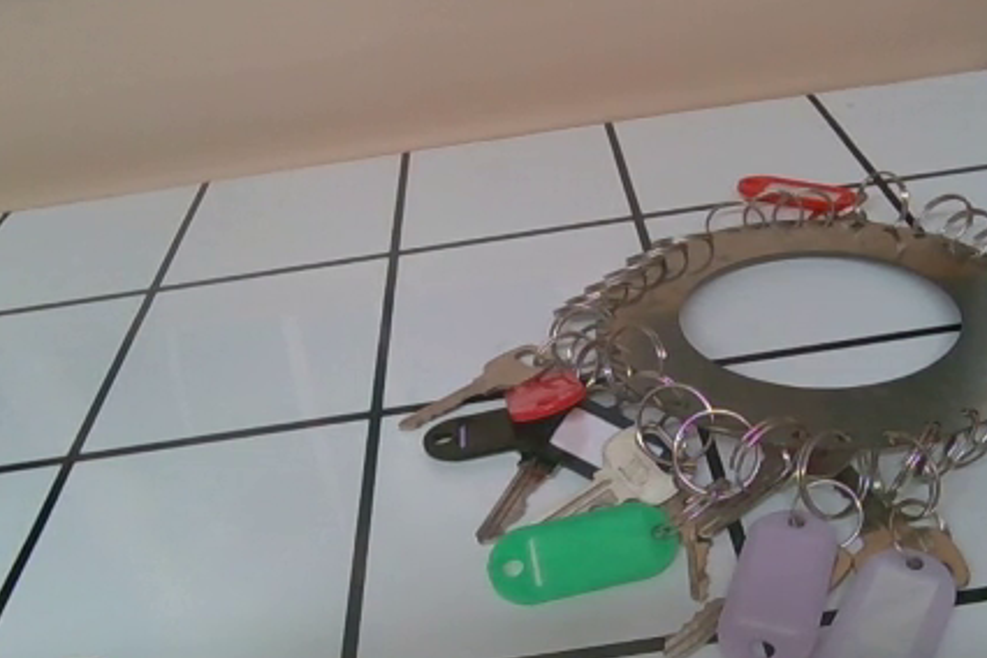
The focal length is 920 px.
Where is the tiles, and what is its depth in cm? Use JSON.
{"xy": [174, 568], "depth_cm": 25.0}
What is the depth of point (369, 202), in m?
0.411
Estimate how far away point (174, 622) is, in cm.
23.5
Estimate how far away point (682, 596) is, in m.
0.224
